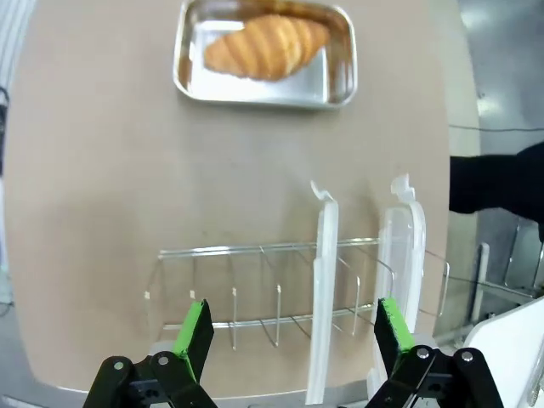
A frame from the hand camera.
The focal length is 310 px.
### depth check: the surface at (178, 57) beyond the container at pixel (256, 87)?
no

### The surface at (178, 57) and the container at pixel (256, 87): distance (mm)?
Roughly 96 millimeters in a straight line.

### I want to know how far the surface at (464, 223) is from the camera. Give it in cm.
It's roughly 145.0 centimeters from the lens.

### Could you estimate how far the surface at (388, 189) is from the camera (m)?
0.371 meters from the camera.

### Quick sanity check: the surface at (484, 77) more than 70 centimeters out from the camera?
yes

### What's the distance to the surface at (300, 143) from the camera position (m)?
It's 0.344 meters away.

